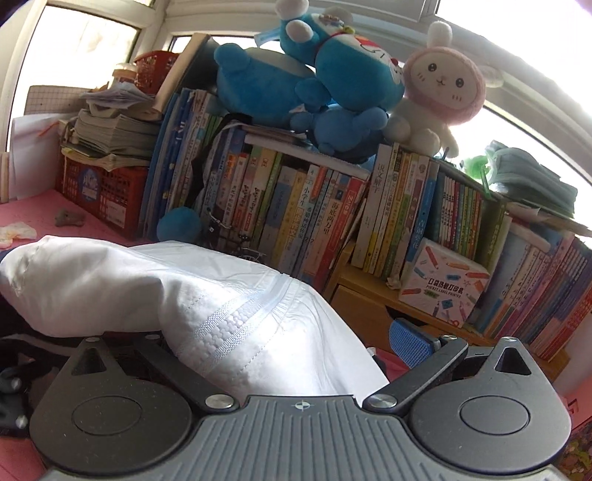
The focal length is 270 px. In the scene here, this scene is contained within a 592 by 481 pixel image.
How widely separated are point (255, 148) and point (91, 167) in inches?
14.91

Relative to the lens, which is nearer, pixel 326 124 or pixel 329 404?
pixel 329 404

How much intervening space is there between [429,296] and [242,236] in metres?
0.309

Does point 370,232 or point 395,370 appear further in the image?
point 370,232

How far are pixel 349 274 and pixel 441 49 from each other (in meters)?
0.431

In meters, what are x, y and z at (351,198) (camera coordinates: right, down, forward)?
(0.069, -0.077, 0.378)

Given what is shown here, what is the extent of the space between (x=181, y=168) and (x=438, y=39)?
1.727ft

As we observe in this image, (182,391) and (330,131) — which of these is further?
(330,131)

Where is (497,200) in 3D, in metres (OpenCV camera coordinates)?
(0.318, -0.088, 0.364)

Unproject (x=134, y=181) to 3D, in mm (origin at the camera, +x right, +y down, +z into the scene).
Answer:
(-297, -129, 418)

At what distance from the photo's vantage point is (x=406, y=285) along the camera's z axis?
15.09 inches

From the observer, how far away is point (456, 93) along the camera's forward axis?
35.1 centimetres

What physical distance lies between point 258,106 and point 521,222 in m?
0.457

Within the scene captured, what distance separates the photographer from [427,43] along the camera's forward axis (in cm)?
37.6

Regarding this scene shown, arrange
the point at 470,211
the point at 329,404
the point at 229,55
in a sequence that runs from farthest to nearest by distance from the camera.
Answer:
the point at 470,211
the point at 229,55
the point at 329,404

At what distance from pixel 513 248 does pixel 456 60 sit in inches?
12.89

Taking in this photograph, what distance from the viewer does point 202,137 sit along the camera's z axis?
403 millimetres

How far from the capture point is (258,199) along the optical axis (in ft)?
1.426

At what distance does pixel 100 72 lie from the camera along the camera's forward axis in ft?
1.630

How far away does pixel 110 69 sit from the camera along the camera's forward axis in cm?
52.5

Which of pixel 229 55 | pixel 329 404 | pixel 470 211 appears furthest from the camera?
pixel 470 211

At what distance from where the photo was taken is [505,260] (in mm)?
359

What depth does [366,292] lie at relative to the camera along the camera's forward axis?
0.398 metres
